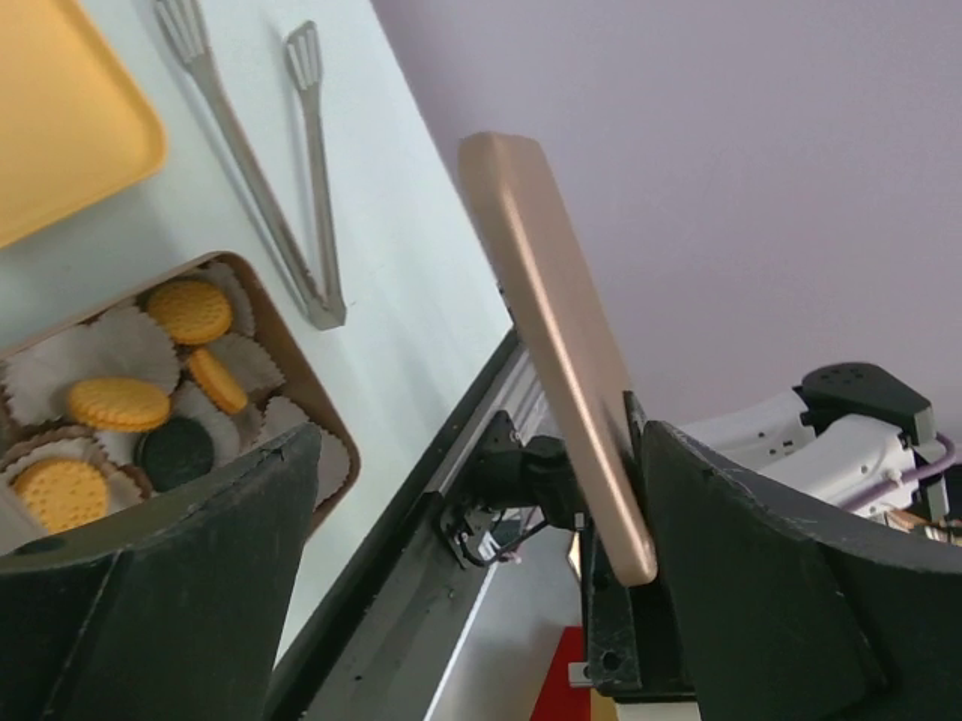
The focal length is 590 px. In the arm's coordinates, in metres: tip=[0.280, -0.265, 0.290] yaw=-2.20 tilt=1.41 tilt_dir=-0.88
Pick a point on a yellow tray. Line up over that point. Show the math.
Yellow tray: at (81, 135)
Spot straight below the gripper: (28, 516)
Error right in the image ≈ -0.026 m (measured in the arm's xy plane; from this camera angle, the point appears right of the landing spot)
Error up in the image ≈ 0.223 m
Image right, in the arm's axes = (cos(yaw), sin(yaw)) = (cos(-2.20), sin(-2.20)) = (-0.589, -0.808)
Image up, in the arm's axes = (-sin(yaw), cos(yaw)) = (0.808, -0.589)
Move = error right × image right + error up × image up = -0.026 × (-0.589, -0.808) + 0.223 × (0.808, -0.589) = (0.195, -0.110) m
Target = tip + move = (0.280, -0.265) + (0.195, -0.110) = (0.475, -0.375) m
Distance to move = √(0.195² + (-0.110)²) = 0.224 m
Lined up to begin with (within 0.02 m)? 0.224 ≥ 0.02, so no
